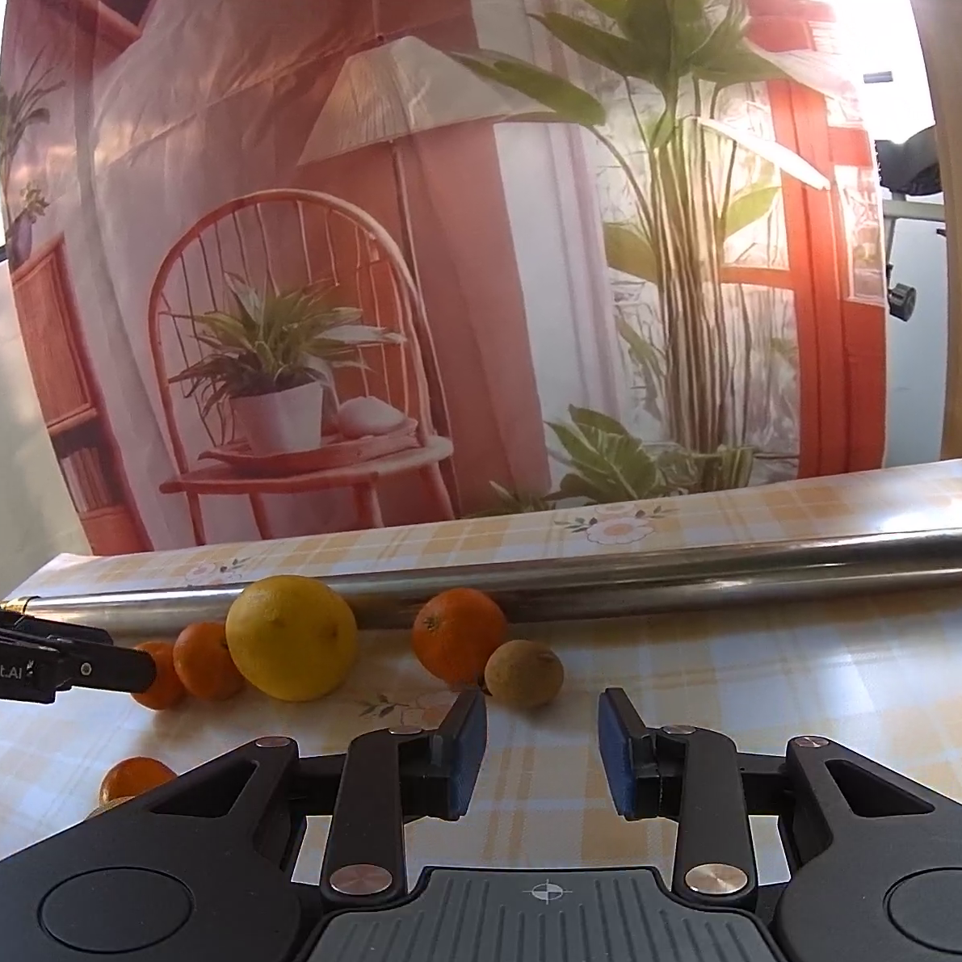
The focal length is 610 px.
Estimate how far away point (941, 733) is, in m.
0.17
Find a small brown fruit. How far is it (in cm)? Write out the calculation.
Location: (524, 672)
Edges: (488, 660), (561, 689)
Size in the image = sqrt((561 - 488)**2 + (689 - 660)**2) = 79 px
Actual size ~ 2.9 cm
Distance = focal length * actual size / size in the image = 610 * 2.9 / 79 = 22.4 cm
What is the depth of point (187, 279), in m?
0.61
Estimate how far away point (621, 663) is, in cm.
24.2
